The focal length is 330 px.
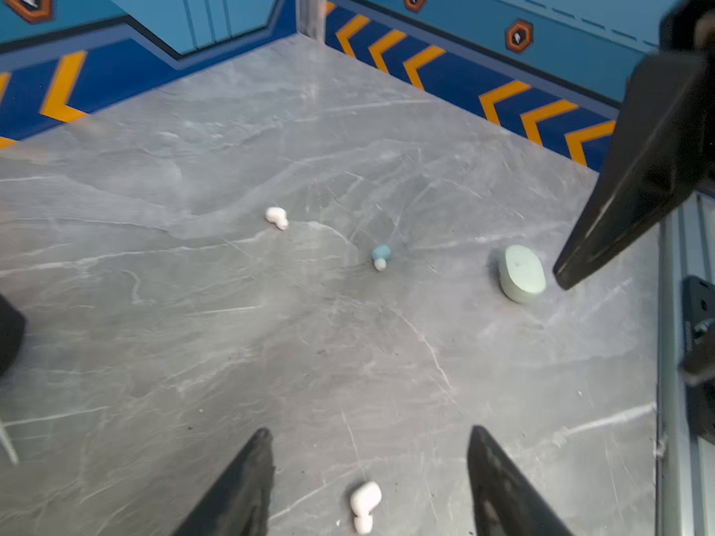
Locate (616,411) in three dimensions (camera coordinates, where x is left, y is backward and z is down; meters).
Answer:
(-0.233, -0.295, 0.120)

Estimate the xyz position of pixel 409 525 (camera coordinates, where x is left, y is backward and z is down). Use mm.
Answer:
(-36, -233, 164)

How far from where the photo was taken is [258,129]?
465 mm

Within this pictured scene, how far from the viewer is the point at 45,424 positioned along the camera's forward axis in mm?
243

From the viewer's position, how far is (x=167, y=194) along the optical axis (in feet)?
1.233

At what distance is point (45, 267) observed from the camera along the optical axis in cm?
30.9

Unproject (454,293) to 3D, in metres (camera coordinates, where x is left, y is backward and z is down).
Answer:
(-0.101, -0.346, 0.024)

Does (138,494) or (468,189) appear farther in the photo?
(468,189)

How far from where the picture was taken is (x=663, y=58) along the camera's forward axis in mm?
108

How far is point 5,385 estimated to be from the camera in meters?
0.254

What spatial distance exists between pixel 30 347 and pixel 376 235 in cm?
30.7

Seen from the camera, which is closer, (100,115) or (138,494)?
(138,494)

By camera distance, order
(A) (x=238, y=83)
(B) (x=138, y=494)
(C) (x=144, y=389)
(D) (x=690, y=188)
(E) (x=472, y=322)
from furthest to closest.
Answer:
(A) (x=238, y=83) > (E) (x=472, y=322) > (C) (x=144, y=389) > (B) (x=138, y=494) > (D) (x=690, y=188)

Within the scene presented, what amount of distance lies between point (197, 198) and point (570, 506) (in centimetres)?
43.2

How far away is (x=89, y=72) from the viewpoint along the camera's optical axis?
444mm

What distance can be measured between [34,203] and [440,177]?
0.455m

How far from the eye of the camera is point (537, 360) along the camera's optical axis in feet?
1.030

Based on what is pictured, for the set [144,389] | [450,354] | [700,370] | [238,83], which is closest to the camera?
[700,370]

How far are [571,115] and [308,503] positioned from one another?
0.641 m

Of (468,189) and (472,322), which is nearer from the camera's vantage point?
(472,322)

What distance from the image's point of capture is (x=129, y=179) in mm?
382

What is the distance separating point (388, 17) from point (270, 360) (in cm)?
63.0

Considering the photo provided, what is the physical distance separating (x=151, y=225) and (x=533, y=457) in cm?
40.3
